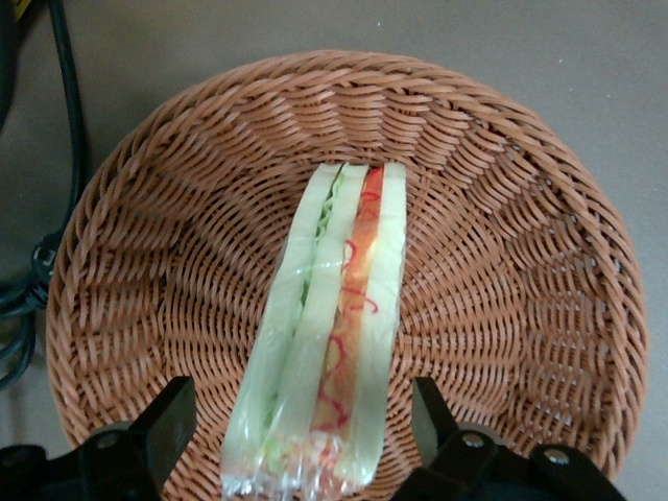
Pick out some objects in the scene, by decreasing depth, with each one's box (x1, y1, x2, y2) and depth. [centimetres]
1. brown wicker basket: [47, 51, 648, 500], 22.9 cm
2. wrapped sandwich: [221, 164, 406, 500], 12.7 cm

